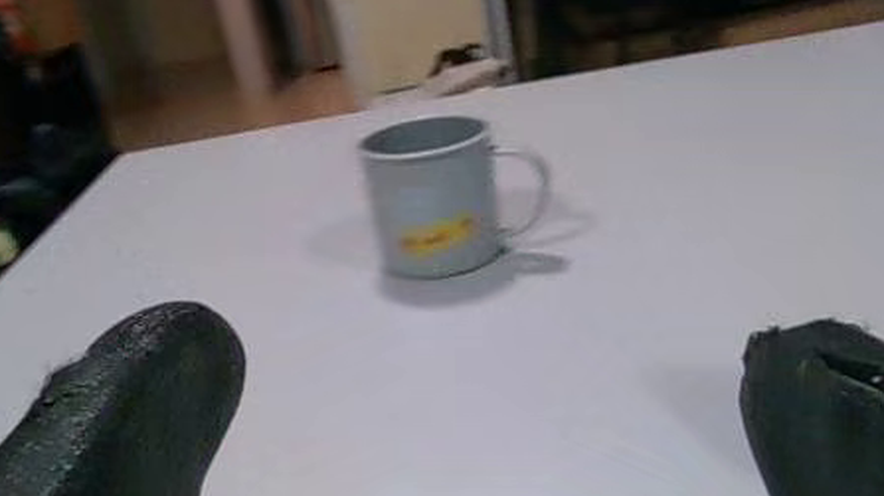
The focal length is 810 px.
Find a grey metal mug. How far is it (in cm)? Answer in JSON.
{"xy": [428, 166], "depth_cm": 41.7}
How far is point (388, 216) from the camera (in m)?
0.43
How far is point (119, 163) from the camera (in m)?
0.84
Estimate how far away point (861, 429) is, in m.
0.08
